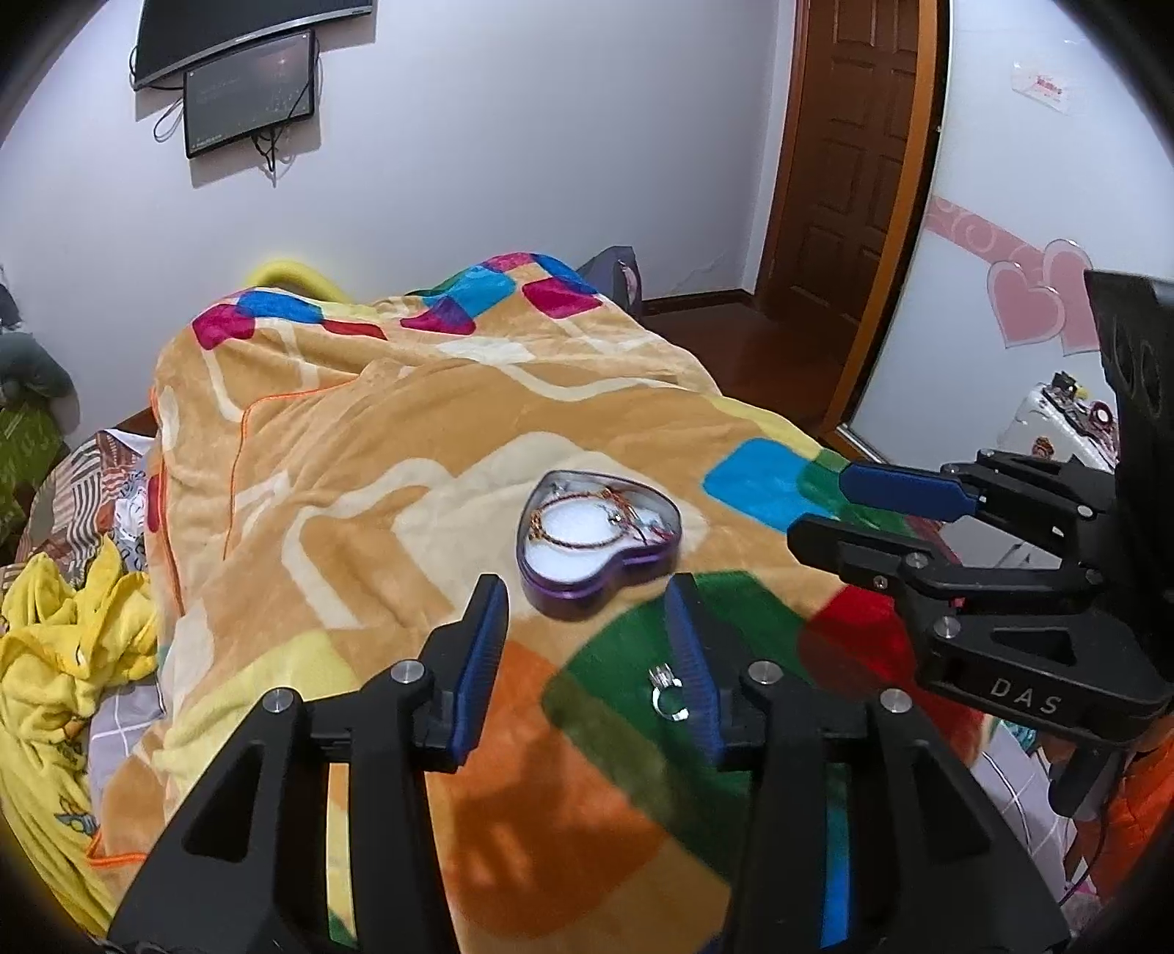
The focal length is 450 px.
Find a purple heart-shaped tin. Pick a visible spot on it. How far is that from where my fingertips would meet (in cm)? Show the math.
Where the fingertips would meet: pixel (587, 591), depth ≈ 13.1 cm
Purple heart-shaped tin: pixel (598, 544), depth ≈ 27.1 cm
Forward = object depth - fingertip depth = 27.1 - 13.1 = 14.0 cm
Right of the fingertips ≈ 0.6 cm
Down from the fingertips ≈ 0.8 cm
Total distance = √(forward² + right² + down²) = √(14.0² + 0.6² + 0.8²) = 14.0 cm
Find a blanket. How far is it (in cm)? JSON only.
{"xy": [381, 456], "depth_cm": 32.8}
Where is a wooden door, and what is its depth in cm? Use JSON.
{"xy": [844, 184], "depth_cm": 137.9}
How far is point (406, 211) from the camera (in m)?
1.16
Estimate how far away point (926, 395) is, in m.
0.94
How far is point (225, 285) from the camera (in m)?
0.95
